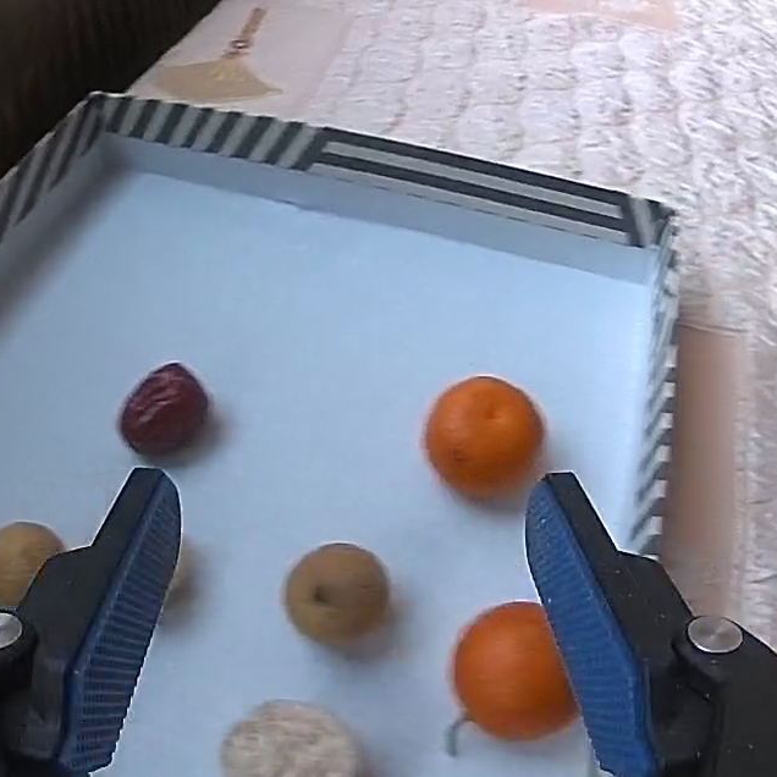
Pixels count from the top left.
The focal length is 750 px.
> From the camera's own point of view, is the red date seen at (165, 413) toward its right or left?
left
> If only the left half of the picture were blacked out, would the red date be mostly blacked out too?
yes
> If a laser pointer's dot moved from the small orange seen at (484, 429) to the tan round fruit seen at (335, 589) on a screen displaying this picture, would it travel left or right?
left
> Which would a vertical shutter slit moving right-to-left across the frame expose first, the tan round fruit seen at (335, 589) or the small orange seen at (484, 429)?
the small orange
